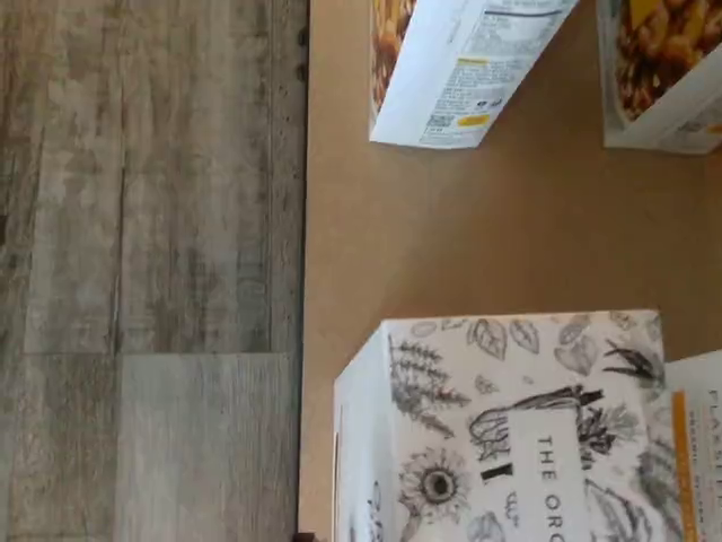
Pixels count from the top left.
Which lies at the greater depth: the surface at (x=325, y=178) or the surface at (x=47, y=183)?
the surface at (x=47, y=183)

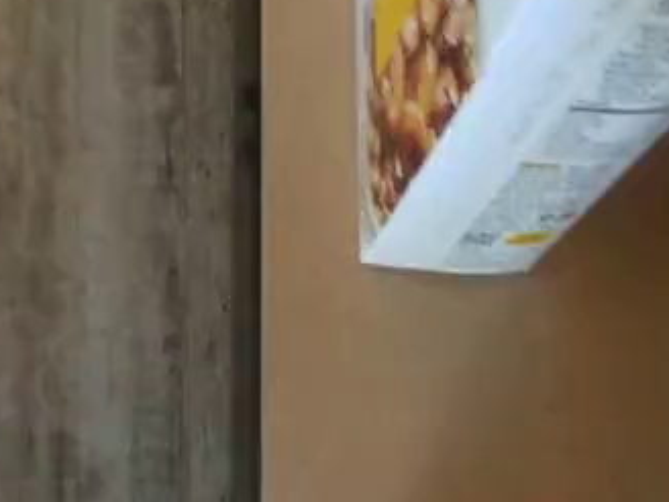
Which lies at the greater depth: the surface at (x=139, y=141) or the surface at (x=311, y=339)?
the surface at (x=139, y=141)

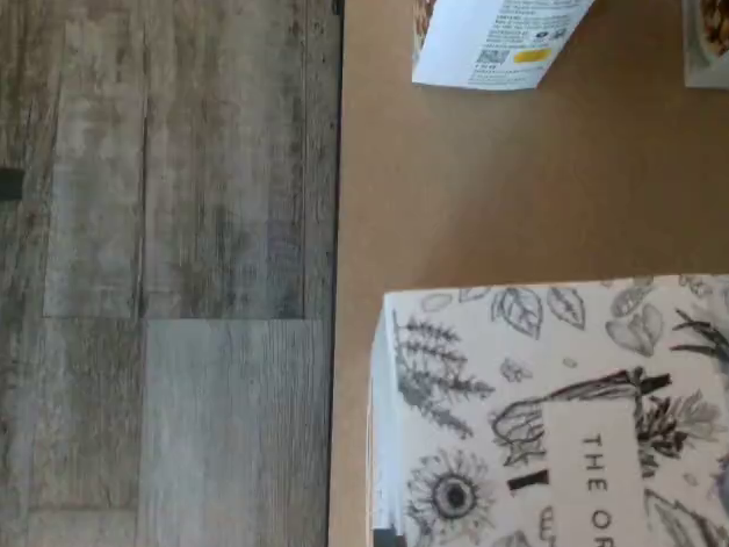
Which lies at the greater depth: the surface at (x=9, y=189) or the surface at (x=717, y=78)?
the surface at (x=9, y=189)

